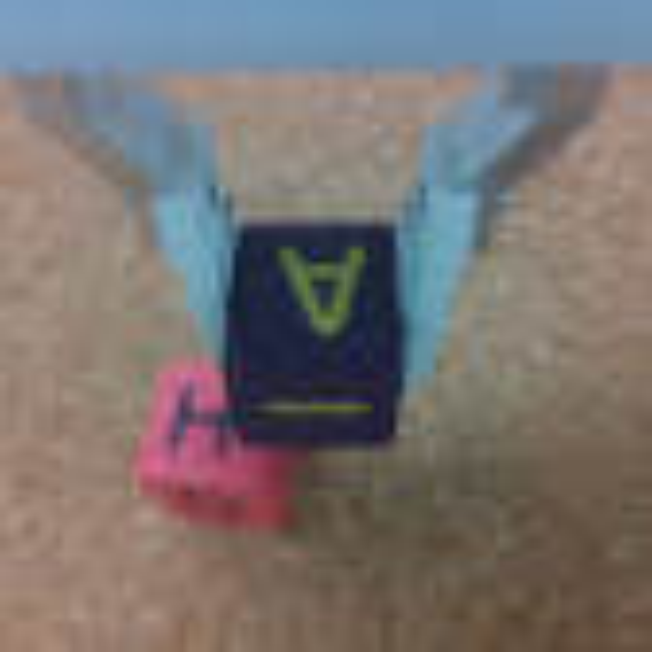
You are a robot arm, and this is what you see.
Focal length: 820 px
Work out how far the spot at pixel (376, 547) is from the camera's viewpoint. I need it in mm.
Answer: approximately 231 mm
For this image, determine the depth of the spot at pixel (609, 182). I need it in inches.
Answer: approximately 11.2 in
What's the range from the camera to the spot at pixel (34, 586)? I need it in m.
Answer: approximately 0.239 m
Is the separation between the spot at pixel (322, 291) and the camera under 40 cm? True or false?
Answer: true
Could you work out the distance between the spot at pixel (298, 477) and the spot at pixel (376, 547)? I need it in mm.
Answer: approximately 32 mm
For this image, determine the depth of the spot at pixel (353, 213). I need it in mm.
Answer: approximately 295 mm
